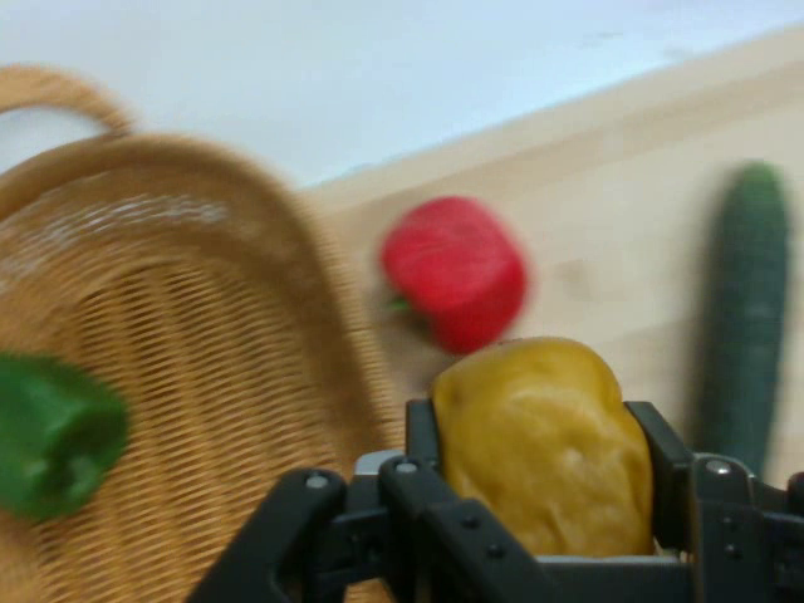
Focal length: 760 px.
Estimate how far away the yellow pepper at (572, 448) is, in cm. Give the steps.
True span: about 4.1 cm
Edge pixels: (444, 469), (645, 437)
Apparent span = sqrt((645 - 444)^2 + (469 - 437)^2) = 204 px
Depth = focal length * true span / apparent span = 760 * 4.1 / 204 = 15.3 cm
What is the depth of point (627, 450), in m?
0.149
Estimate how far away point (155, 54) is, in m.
0.468
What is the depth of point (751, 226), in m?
0.383
